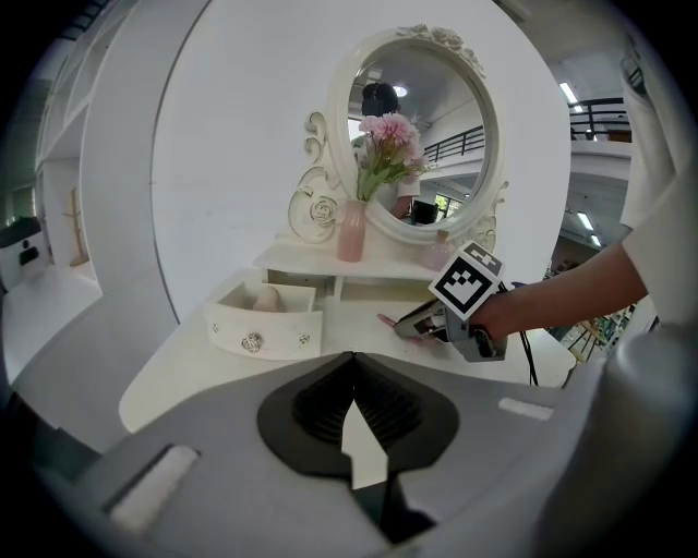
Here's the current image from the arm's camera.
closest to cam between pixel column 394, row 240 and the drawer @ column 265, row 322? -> the drawer @ column 265, row 322
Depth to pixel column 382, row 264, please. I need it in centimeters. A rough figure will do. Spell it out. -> thirty-nine centimetres
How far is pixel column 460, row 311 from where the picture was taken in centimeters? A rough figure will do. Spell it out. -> eighteen centimetres
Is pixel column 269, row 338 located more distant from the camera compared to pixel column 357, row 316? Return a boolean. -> false
